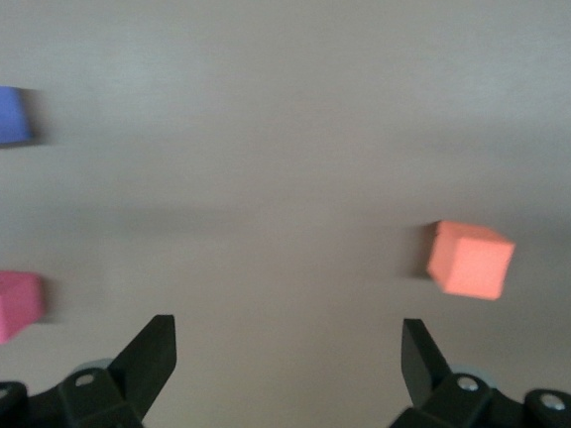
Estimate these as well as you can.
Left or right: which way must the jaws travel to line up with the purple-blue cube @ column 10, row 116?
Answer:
Confirmed: left.
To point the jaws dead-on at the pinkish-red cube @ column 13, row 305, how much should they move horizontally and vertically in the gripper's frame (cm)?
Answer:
Shift 33.3 cm left and 8.8 cm down.
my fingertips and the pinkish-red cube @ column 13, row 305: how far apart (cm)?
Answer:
Looks like 43.4 cm.
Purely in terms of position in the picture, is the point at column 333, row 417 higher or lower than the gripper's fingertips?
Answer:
The point at column 333, row 417 is lower in the picture.
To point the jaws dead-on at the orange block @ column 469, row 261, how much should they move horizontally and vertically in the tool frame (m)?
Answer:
It's 0.172 m right and 0.027 m down.
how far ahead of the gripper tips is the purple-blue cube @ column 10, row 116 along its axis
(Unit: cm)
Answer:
Approx. 26.2 cm.
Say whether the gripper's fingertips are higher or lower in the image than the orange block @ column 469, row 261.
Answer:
The gripper's fingertips are lower in the image.
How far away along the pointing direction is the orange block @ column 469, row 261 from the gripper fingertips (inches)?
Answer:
9.2 in ahead.
